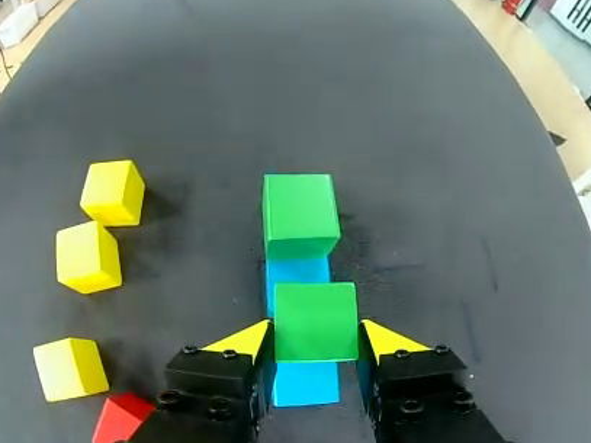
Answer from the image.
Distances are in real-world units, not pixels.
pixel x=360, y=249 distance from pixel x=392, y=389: 4.7 inches
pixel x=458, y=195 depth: 8.3 inches
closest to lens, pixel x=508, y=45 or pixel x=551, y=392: pixel x=551, y=392
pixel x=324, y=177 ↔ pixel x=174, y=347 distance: 4.7 inches
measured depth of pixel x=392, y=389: 2.8 inches
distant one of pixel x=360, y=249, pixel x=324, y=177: pixel x=360, y=249
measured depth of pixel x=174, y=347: 5.9 inches
